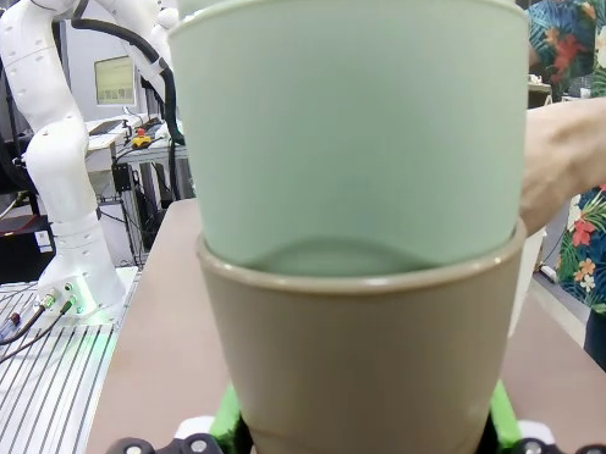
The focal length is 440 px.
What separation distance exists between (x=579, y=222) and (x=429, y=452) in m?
0.640

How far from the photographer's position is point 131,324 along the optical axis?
59.5 cm

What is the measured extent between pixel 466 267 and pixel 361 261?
0.72 inches

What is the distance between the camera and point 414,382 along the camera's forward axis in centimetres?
7.6

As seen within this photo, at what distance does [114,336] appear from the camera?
798 mm

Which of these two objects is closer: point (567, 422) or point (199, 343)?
point (567, 422)

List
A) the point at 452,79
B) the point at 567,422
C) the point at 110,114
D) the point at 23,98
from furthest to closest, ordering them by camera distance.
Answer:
1. the point at 110,114
2. the point at 23,98
3. the point at 567,422
4. the point at 452,79

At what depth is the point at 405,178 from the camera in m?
0.065

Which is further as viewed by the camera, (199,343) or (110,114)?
(110,114)

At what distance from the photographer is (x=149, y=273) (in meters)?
0.728

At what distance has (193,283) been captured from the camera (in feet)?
2.265

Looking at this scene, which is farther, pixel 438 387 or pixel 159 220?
pixel 159 220

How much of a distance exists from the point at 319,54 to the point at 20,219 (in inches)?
109.23

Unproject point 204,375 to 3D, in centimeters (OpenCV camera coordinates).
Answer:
(-11.9, 17.4, 49.2)

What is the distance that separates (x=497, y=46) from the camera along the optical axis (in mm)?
63

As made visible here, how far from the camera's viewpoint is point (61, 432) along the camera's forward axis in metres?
0.562

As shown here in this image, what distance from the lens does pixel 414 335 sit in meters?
0.072

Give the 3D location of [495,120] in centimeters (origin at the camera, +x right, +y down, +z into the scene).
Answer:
(3.2, -1.8, 6.8)

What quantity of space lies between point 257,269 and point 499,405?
0.079m

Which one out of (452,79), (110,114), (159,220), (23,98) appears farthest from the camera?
(110,114)

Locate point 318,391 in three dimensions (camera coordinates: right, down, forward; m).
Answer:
(0.003, 0.031, 0.078)

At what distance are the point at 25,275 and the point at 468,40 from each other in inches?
101.67

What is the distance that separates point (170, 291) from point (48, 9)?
58.0 cm
